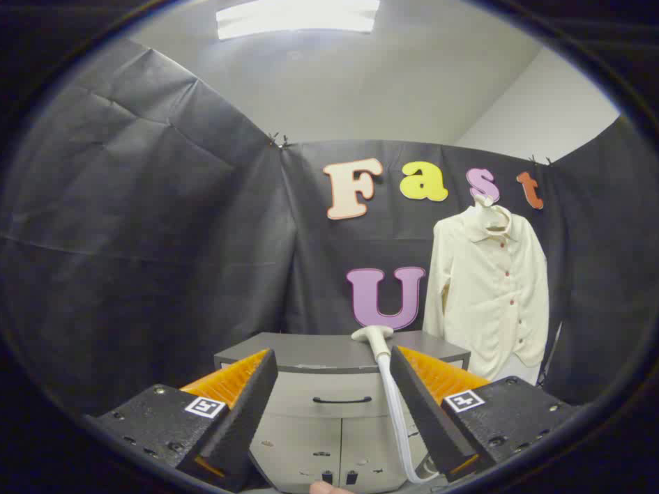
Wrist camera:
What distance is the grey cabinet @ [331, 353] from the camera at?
It's 44.6 cm away.
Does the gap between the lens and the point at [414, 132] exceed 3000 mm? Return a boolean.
False
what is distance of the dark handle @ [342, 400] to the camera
Its depth is about 33.5 cm.
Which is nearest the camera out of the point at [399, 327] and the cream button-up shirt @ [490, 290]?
The closer one is the cream button-up shirt @ [490, 290].
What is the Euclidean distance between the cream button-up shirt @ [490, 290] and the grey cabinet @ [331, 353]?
46.1 cm or so.
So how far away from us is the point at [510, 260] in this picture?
It's 52.4 cm away.
